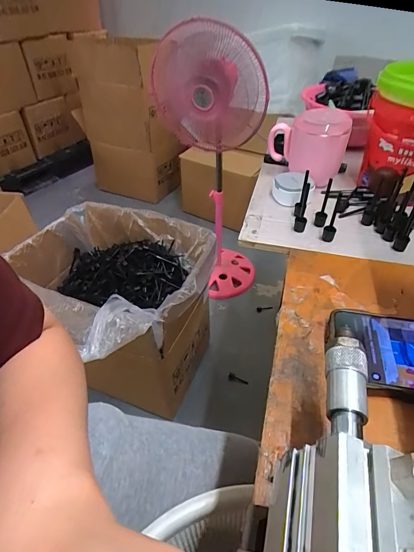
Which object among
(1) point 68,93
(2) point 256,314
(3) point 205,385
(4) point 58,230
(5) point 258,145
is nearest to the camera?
(4) point 58,230

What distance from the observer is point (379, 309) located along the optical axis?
0.329 m

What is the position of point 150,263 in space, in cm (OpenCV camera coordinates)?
(-15.3, -3.4, 92.6)

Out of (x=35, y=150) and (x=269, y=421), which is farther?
(x=35, y=150)

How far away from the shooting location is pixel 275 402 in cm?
26.0

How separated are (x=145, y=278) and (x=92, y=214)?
310 millimetres

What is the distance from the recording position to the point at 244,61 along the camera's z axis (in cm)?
88.3

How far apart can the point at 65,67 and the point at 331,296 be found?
7.514ft

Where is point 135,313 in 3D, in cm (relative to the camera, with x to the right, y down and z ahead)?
(-14.2, 7.5, 67.2)

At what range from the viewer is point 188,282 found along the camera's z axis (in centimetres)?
74.5

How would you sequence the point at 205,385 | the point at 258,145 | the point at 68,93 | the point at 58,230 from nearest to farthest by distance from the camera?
1. the point at 58,230
2. the point at 205,385
3. the point at 258,145
4. the point at 68,93

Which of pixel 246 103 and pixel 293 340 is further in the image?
pixel 246 103

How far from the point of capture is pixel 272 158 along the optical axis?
557 mm

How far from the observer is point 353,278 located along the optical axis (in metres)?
0.359

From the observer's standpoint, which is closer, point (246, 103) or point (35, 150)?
point (246, 103)

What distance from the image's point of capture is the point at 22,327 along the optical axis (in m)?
0.263

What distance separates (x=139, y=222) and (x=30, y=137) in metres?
1.519

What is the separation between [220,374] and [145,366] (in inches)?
14.89

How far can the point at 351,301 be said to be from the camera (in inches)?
13.17

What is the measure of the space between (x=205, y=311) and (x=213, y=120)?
0.534 m

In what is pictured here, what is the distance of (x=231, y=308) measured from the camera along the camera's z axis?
130.0 cm

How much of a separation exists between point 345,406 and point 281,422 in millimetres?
80

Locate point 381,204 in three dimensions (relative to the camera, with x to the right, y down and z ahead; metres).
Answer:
(0.235, -0.096, 0.458)
